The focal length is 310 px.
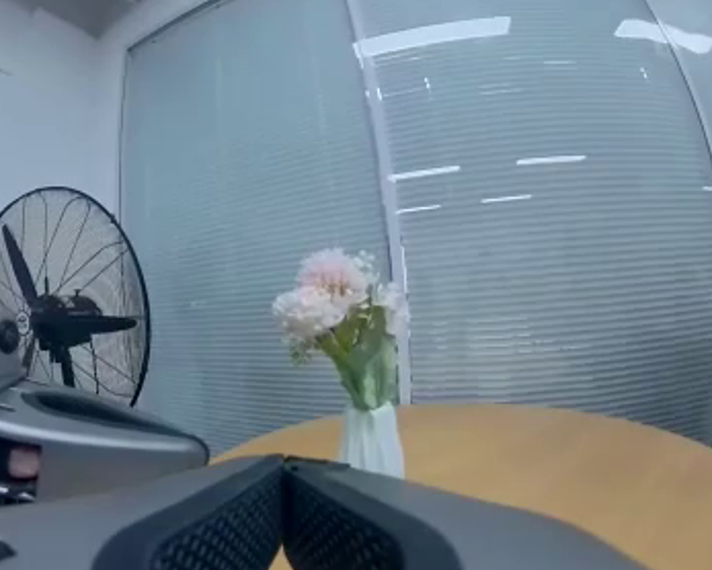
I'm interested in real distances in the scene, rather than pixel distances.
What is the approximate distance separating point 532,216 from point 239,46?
1.207 m

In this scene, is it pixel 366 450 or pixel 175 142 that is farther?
pixel 175 142

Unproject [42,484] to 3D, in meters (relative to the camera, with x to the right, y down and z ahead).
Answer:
(-0.108, 0.073, 0.062)

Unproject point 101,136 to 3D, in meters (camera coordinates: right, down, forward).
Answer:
(-1.194, -0.766, 1.111)

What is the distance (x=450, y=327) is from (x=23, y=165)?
1.744 m

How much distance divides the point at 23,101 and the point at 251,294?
1.416 m

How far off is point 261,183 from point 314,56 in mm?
495

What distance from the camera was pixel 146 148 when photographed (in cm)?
109.2

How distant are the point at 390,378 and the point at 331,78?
3.308ft

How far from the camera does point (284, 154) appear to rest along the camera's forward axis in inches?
38.07

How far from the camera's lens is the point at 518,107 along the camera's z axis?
0.839 m

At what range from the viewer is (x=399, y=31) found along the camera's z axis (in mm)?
894

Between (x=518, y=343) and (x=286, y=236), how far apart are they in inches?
29.39

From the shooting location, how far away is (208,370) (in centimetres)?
101.6

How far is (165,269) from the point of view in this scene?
1064 millimetres

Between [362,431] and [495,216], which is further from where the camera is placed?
[495,216]

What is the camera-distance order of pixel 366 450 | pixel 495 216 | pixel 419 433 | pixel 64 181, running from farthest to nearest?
pixel 64 181 → pixel 495 216 → pixel 419 433 → pixel 366 450

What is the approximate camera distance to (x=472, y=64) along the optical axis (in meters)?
0.859

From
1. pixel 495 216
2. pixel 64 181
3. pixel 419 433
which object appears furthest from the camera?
pixel 64 181

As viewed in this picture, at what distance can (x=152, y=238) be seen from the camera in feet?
3.548

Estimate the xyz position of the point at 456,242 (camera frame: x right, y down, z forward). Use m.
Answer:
(0.278, -0.115, 0.864)

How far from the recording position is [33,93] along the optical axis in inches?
32.12

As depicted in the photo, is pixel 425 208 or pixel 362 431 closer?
pixel 362 431
